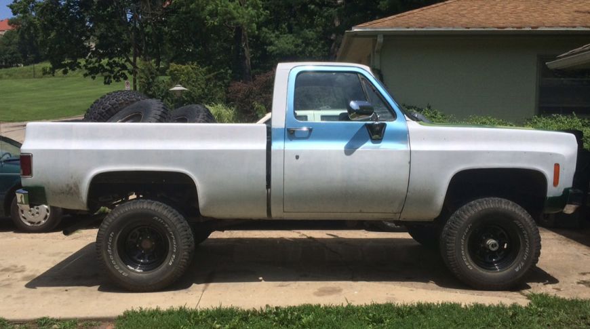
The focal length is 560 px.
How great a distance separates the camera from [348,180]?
5137 mm

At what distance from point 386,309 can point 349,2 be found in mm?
22202

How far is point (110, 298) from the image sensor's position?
5.17 metres

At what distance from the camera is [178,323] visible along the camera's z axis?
4.46 metres

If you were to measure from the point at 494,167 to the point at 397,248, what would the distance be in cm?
221

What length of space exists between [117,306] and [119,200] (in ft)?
4.43

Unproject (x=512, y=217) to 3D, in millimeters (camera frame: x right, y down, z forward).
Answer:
(2042, 497, 5223)

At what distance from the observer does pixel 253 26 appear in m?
27.2

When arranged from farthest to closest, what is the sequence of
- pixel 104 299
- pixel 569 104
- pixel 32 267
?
pixel 569 104
pixel 32 267
pixel 104 299

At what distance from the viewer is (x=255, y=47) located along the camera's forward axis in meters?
35.8

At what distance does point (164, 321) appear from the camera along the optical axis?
176 inches

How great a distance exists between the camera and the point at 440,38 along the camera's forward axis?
12.1 metres

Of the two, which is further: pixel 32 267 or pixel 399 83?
pixel 399 83

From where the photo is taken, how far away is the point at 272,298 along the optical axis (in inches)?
203

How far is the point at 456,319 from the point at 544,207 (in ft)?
5.04

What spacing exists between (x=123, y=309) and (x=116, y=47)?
3356 cm

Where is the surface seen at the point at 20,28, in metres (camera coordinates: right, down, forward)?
(-20.50, -10.16, 41.44)

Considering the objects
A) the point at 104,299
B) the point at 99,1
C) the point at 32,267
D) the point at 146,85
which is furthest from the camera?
the point at 99,1

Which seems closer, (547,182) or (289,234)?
(547,182)

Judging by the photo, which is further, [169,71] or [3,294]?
[169,71]

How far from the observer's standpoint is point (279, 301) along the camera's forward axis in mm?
5094

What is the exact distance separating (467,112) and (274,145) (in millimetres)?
8446

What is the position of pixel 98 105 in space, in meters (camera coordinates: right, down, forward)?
(-2.18, -0.66, 6.18)
